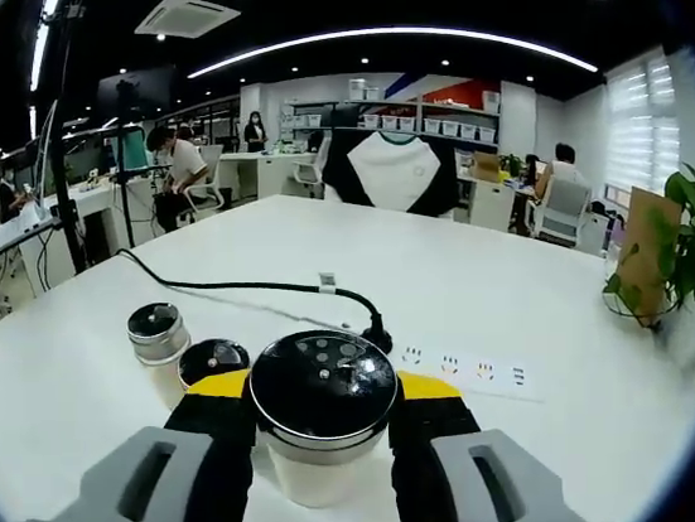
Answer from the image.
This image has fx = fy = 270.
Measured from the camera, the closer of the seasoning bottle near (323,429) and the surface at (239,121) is the seasoning bottle near (323,429).
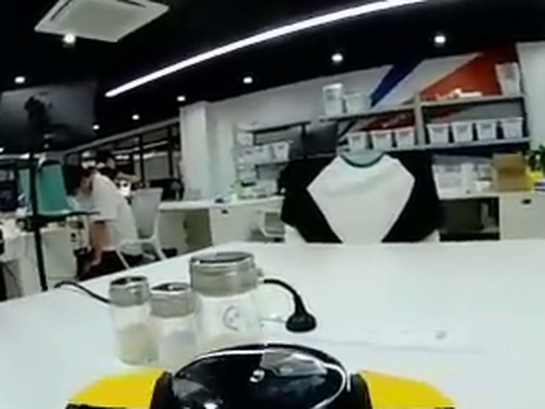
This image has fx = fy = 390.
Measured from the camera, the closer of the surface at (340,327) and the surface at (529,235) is the surface at (340,327).
